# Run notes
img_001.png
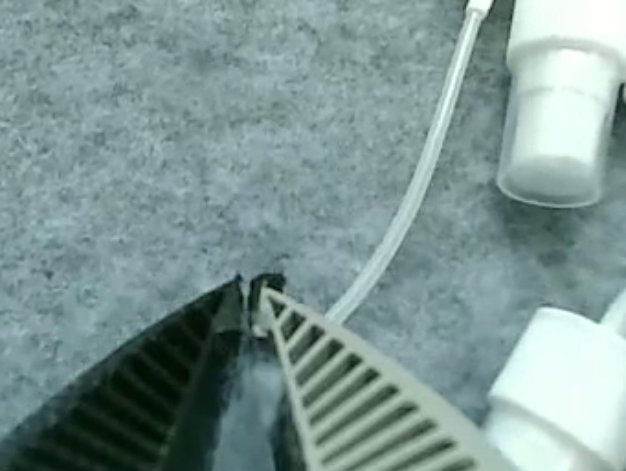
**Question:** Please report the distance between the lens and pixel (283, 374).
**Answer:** 11.3 cm.

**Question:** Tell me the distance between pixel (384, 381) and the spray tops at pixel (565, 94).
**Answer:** 6.5 cm.

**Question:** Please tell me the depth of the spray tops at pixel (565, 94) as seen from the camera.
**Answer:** 14.3 cm.

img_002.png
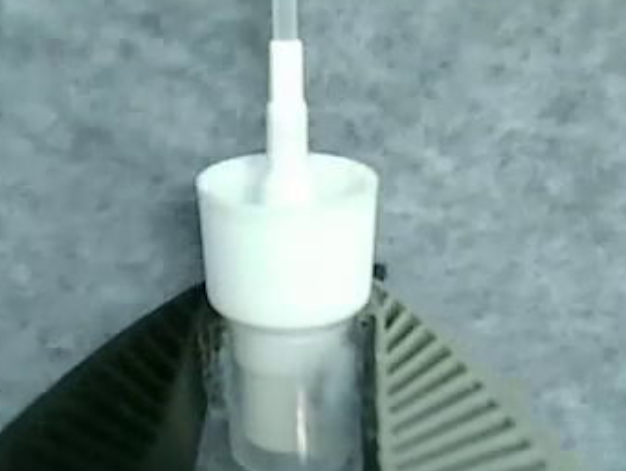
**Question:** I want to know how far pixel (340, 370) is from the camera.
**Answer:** 11.7 cm.

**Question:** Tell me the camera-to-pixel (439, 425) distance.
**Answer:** 9.9 cm.

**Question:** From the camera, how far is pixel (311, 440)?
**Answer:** 12.0 cm.

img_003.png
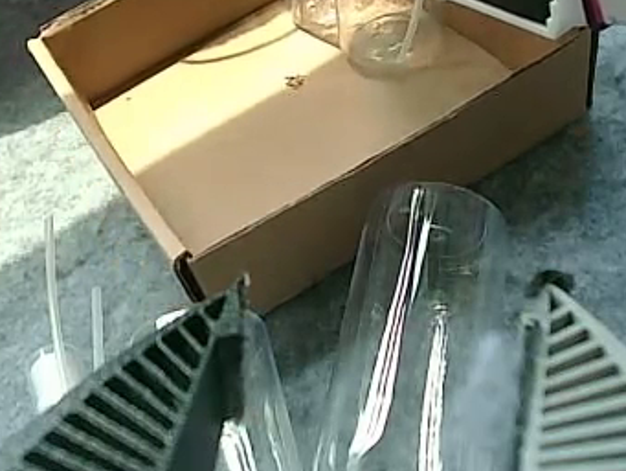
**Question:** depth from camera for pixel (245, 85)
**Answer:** 33.5 cm.

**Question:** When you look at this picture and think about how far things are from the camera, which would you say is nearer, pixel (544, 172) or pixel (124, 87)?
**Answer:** Pixel (544, 172).

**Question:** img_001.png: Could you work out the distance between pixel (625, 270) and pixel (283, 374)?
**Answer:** 7.0 cm.

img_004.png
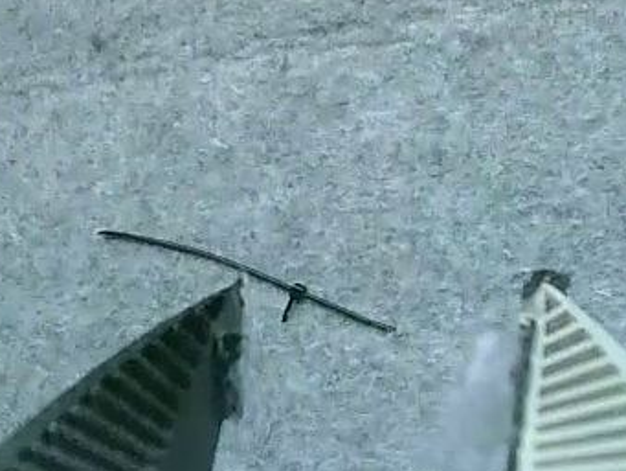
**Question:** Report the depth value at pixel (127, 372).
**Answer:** 11.1 cm.

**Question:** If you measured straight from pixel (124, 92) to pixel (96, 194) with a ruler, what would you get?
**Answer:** 3.8 cm.

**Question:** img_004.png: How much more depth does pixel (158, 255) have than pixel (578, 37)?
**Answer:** 4.7 cm.

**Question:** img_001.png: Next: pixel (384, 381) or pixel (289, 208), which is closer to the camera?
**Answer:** Pixel (384, 381).

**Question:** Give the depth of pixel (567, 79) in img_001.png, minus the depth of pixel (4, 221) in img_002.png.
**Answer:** 2.4 cm.

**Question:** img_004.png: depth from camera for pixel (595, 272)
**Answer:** 25.4 cm.

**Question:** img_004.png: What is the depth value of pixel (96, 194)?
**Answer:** 29.2 cm.

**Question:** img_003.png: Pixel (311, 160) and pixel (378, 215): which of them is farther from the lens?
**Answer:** Pixel (311, 160).

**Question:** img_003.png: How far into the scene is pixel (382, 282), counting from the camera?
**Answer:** 25.3 cm.

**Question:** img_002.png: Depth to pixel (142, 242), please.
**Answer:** 12.1 cm.

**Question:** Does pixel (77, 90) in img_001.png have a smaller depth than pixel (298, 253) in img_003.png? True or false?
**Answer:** True.

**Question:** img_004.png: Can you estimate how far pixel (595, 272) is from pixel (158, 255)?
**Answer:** 14.3 cm.

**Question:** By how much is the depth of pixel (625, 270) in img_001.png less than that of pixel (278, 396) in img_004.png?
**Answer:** 13.9 cm.

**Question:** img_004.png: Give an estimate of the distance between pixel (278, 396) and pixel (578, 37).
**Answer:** 15.1 cm.

